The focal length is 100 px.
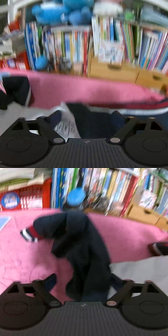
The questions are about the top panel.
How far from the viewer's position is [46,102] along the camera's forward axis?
34.4cm

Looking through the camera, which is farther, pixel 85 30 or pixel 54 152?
pixel 85 30

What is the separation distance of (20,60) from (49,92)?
0.324m

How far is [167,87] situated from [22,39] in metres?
0.801

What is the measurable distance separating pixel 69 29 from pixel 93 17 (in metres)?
0.126

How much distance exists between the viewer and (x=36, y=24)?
1.260 ft

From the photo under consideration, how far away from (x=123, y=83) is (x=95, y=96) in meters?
0.171

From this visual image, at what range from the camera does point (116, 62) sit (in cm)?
42.2

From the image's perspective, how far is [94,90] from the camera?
40.2cm

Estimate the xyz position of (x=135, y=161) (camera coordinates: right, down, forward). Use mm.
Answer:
(26, 39, 32)

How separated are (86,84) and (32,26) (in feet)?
1.364

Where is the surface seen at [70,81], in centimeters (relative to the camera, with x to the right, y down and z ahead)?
(-6.4, -1.2, 45.3)

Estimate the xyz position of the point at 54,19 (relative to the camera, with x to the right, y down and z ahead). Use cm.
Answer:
(-14.6, -31.6, 38.4)

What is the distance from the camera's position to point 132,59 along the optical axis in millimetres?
443

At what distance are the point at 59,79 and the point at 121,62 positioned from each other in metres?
0.305

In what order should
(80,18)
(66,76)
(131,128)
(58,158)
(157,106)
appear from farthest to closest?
(66,76) → (80,18) → (157,106) → (131,128) → (58,158)

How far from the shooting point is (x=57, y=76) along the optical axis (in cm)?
48.4

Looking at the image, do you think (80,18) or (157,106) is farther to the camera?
(80,18)

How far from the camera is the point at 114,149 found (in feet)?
0.145

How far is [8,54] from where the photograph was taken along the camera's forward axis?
0.406 m

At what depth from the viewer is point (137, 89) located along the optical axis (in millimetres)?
409

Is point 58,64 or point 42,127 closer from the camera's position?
point 42,127

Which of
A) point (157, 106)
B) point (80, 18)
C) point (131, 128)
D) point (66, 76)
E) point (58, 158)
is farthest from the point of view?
point (66, 76)
